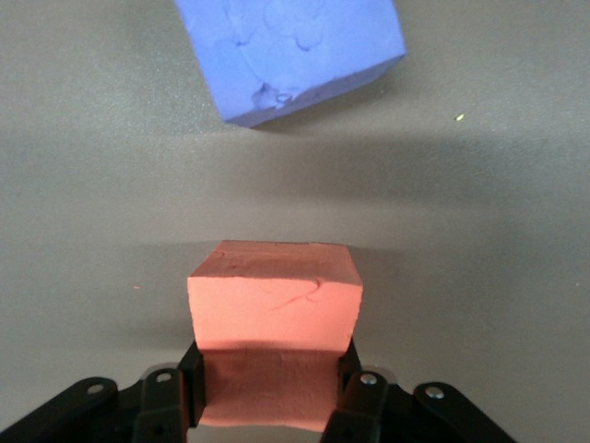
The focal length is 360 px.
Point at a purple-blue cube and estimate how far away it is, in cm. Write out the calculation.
Pixel: (275, 57)
Edges: (199, 63), (395, 63)
Size in the image = 395 - 199 = 196 px
True size ~ 6.2 cm
Depth = focal length * true size / size in the image = 360 * 6.2 / 196 = 11.4 cm
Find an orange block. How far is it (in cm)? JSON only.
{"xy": [275, 306], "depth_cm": 13.0}
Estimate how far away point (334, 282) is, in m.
0.127
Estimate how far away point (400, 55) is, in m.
0.108
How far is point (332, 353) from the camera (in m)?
0.136
